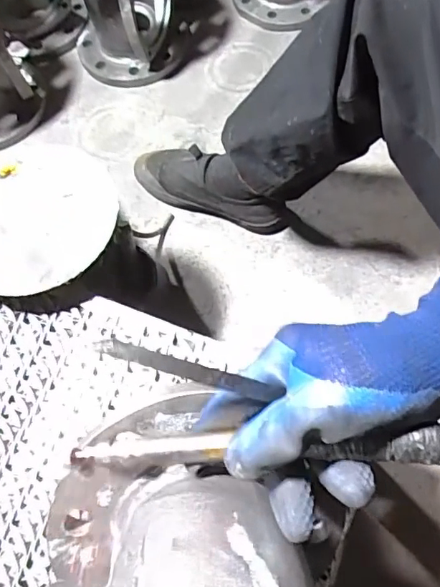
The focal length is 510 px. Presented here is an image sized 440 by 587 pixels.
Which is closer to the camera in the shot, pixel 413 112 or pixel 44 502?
pixel 413 112

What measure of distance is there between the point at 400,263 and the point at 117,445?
1.758 feet

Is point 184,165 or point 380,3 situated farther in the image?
point 184,165

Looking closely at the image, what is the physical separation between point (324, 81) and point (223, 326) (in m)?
0.36

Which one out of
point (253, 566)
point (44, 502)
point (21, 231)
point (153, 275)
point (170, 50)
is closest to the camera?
point (253, 566)

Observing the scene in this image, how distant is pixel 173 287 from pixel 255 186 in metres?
0.20

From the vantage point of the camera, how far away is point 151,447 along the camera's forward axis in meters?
0.30

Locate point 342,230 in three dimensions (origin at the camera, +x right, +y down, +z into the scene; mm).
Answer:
(182, -93, 740)

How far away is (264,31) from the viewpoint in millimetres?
926

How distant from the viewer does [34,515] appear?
0.44 m

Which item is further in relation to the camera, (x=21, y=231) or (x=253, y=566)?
(x=21, y=231)

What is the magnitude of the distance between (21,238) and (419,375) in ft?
1.30

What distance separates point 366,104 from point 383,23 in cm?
7.5

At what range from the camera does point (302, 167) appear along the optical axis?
1.743ft

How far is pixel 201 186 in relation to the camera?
2.338 feet

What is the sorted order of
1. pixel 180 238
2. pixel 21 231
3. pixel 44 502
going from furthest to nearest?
pixel 180 238 > pixel 21 231 > pixel 44 502

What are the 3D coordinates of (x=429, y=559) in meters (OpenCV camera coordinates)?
(0.232, 0.293, 0.561)

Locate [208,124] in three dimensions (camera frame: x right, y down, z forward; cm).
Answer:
(-1.9, -28.6, 84.8)

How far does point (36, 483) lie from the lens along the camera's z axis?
1.468 ft

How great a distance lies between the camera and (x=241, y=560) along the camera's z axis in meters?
0.25

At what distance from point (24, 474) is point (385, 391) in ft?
1.12

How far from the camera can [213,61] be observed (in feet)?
2.96

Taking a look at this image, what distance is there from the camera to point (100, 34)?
2.851ft
